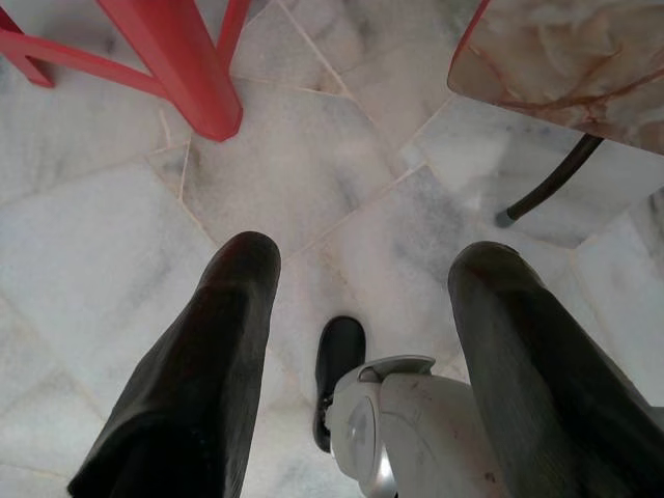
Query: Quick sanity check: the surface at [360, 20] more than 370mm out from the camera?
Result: Yes
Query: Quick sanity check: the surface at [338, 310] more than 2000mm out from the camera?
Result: No
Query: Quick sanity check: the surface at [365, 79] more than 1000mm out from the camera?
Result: No
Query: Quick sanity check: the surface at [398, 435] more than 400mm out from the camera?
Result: No
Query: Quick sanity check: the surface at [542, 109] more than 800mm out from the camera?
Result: No
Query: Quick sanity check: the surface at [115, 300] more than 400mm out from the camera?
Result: Yes
